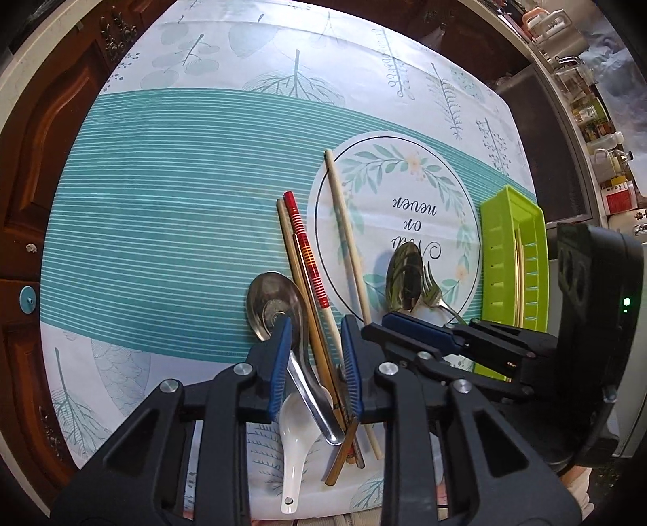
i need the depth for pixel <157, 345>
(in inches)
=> Looks like 5.7 in.
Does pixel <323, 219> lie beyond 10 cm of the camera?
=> yes
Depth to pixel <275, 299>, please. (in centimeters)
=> 16.6 cm.
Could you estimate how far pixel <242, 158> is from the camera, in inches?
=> It's about 7.1 in away.
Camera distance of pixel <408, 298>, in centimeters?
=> Approximately 18.5 cm.
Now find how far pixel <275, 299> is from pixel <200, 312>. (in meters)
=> Around 0.055 m, point to point.
